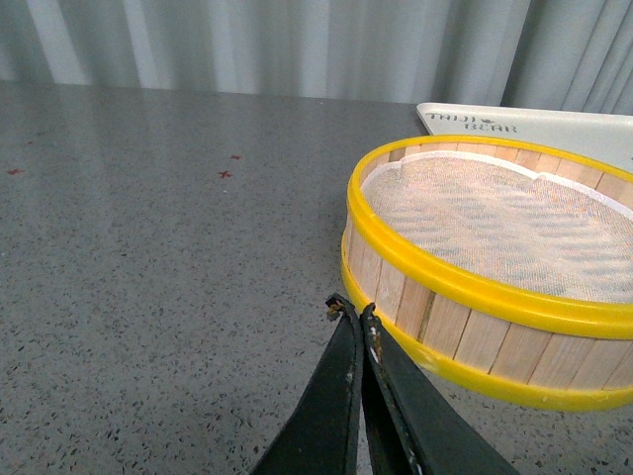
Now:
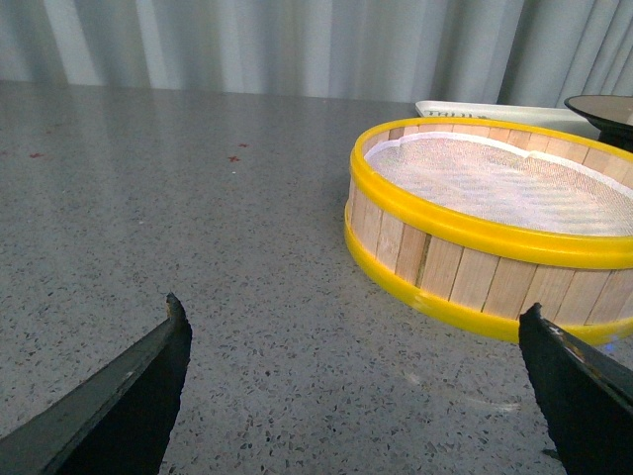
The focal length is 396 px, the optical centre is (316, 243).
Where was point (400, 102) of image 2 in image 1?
[400, 103]
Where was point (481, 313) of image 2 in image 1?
[488, 375]
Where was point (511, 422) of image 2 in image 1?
out of view
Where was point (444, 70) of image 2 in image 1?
[446, 69]
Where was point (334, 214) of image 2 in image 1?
[331, 242]
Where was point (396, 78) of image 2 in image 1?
[396, 78]
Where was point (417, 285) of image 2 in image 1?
[419, 340]
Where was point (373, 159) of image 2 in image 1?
[372, 184]
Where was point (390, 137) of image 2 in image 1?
[390, 158]
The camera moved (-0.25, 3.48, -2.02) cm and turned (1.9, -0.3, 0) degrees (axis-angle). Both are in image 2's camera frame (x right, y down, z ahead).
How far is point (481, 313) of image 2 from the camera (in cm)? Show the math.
In image 1: (488, 375)
Lens distortion: small
With the camera's turn undone = (488, 375) rotated by (-1.9, 0.3, 0) degrees = (493, 390)
Shift in y = 390 - 313 = 77 px
Pixels from centre = 390 - 243 = 147 px
Depth = (focal length * move down - pixels from centre * move ahead) / shift = (396 * 3.48 - 147 * (-2.02)) / 77 = (1378.08 - (-296.94)) / 77 = 1675.02 / 77 = 21.8 cm
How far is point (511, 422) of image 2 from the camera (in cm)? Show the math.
In image 1: out of view, so can't triangulate
Depth by eye ≈ 17.6 cm
